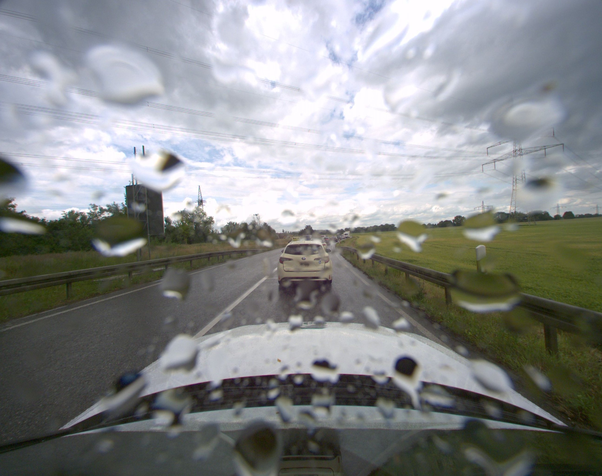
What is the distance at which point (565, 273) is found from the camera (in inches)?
459

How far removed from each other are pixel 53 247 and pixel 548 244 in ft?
200

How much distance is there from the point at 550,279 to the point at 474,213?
11.7 metres

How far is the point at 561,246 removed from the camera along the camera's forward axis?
941 inches

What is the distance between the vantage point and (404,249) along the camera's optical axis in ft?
101

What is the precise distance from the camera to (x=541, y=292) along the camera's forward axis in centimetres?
833

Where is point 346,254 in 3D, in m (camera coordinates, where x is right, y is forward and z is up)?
(3.14, 17.31, -1.38)

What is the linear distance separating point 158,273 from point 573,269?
2112cm

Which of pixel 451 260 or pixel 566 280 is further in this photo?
pixel 451 260

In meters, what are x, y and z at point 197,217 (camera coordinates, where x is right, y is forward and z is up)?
(-34.89, 72.89, 6.01)

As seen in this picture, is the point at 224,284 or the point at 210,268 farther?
the point at 210,268

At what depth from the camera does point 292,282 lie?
7.05 metres

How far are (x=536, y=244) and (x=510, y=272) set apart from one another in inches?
821

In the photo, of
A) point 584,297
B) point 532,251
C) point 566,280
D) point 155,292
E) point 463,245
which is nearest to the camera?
point 155,292

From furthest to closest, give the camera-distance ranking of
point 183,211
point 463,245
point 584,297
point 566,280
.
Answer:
point 183,211 → point 463,245 → point 566,280 → point 584,297

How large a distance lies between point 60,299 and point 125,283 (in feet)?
6.13

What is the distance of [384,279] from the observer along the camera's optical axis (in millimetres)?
7546

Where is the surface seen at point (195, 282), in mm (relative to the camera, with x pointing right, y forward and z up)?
(-3959, 8098, -1631)

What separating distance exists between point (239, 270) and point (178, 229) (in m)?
22.3

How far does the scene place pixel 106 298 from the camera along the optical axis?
617 cm

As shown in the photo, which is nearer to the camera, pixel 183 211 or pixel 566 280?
pixel 566 280

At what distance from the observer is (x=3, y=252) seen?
2609 cm

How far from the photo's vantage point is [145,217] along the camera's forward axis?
1106cm
